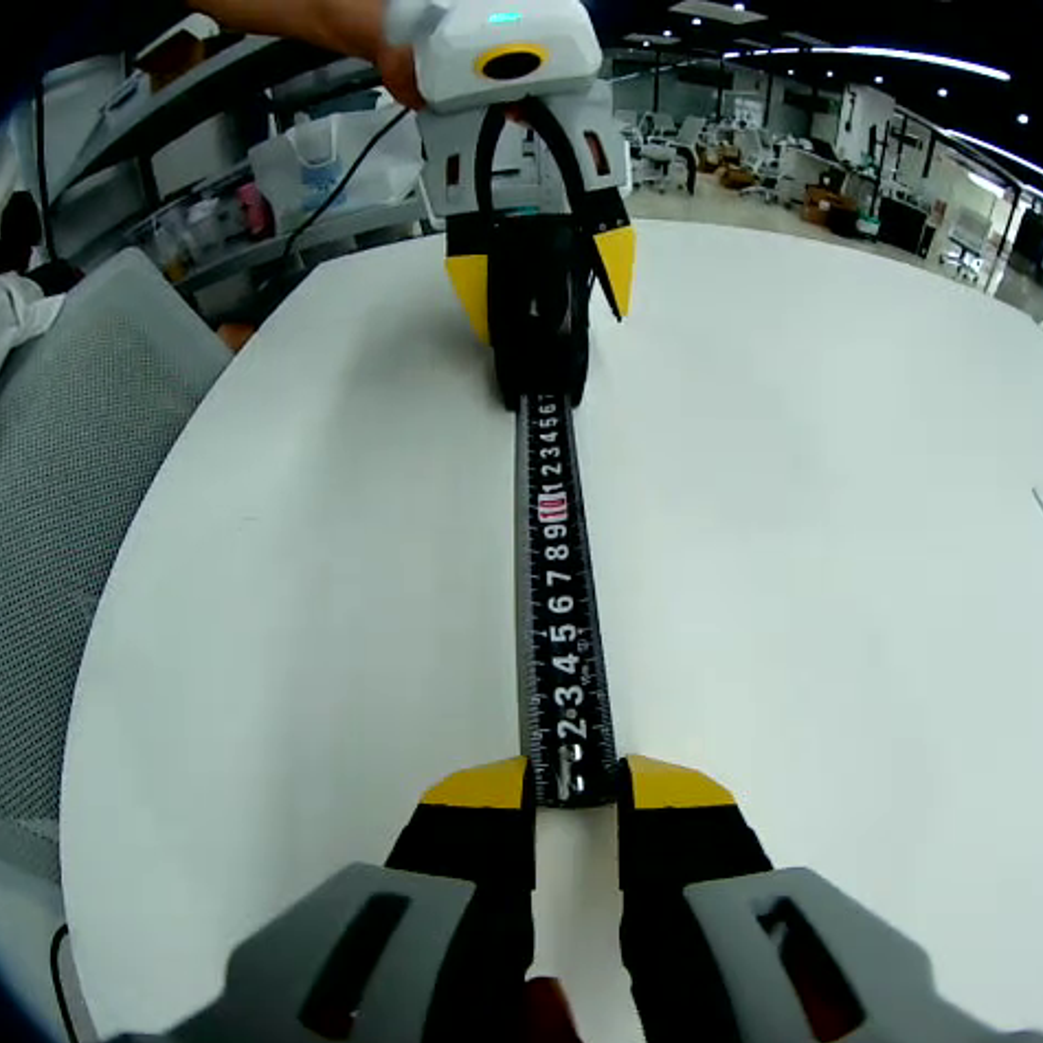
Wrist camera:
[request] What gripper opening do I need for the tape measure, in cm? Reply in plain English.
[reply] 2.3cm
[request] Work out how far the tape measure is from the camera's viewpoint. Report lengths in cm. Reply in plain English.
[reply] Depth: 11.5cm.
